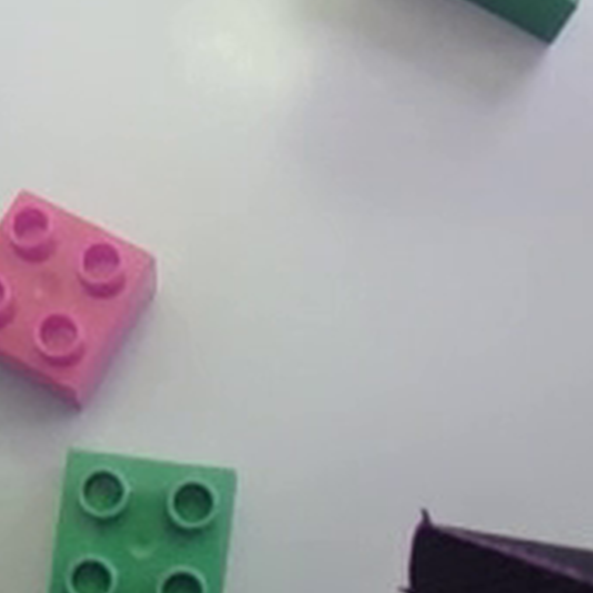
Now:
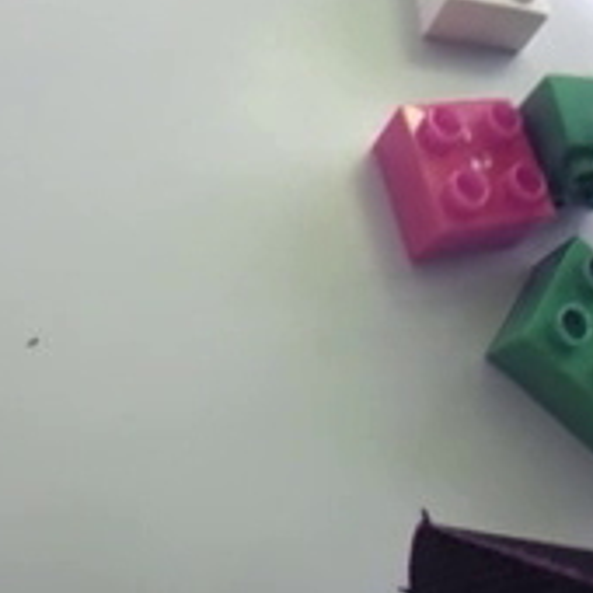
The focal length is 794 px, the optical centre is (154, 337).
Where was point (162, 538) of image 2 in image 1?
[103, 84]
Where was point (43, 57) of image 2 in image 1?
out of view
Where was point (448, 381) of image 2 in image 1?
out of view
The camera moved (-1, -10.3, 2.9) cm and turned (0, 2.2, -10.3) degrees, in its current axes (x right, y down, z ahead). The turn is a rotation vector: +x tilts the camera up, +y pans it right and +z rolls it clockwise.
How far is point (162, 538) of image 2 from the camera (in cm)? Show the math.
Same point in image 1: (103, 84)
Lens distortion: too large to triangulate
Estimated depth ≈ 15.6 cm
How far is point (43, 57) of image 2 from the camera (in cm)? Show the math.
Same point in image 1: out of view, so can't triangulate
Estimated depth ≈ 18.2 cm
